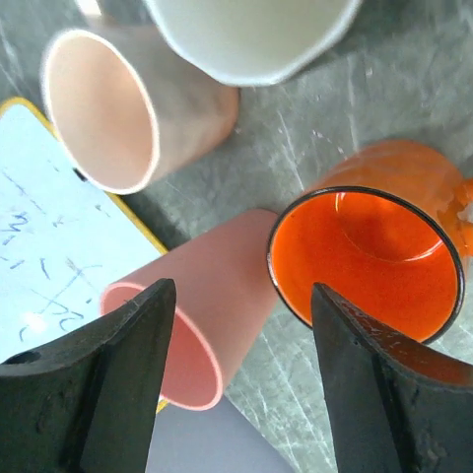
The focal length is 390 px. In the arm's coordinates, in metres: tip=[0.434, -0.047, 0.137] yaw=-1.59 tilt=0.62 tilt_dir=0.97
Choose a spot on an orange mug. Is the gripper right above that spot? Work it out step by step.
Orange mug: pixel (380, 232)
Going straight down, the gripper lands at: (356, 177)
Gap right in the image ≈ 0.023 m
Gap up in the image ≈ -0.030 m
Image right, in the arm's axes = (cos(yaw), sin(yaw)) = (cos(-1.59), sin(-1.59)) = (-0.019, -1.000)
Image up, in the arm's axes = (-sin(yaw), cos(yaw)) = (1.000, -0.019)
Move = gap right · image right + gap up · image up = 0.023 · (-0.019, -1.000) + (-0.030) · (1.000, -0.019) = (-0.030, -0.022) m
Target = tip + move = (0.434, -0.047) + (-0.030, -0.022) = (0.404, -0.069) m
Length of the move = √((-0.030)² + (-0.022)²) = 0.037 m
Lined up (within 0.02 m)? 0.037 ≥ 0.02, so no
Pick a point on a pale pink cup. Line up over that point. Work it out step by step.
Pale pink cup: pixel (225, 291)
Going straight down, the gripper lands at: (356, 177)
Gap right in the image ≈ -0.035 m
Gap up in the image ≈ -0.039 m
Image right, in the arm's axes = (cos(yaw), sin(yaw)) = (cos(-1.59), sin(-1.59)) = (-0.019, -1.000)
Image up, in the arm's axes = (-sin(yaw), cos(yaw)) = (1.000, -0.019)
Move = gap right · image right + gap up · image up = -0.035 · (-0.019, -1.000) + (-0.039) · (1.000, -0.019) = (-0.038, 0.036) m
Target = tip + move = (0.434, -0.047) + (-0.038, 0.036) = (0.396, -0.011) m
Length of the move = √((-0.038)² + 0.036²) = 0.052 m
Lined up already (within 0.02 m)? 0.052 ≥ 0.02, so no
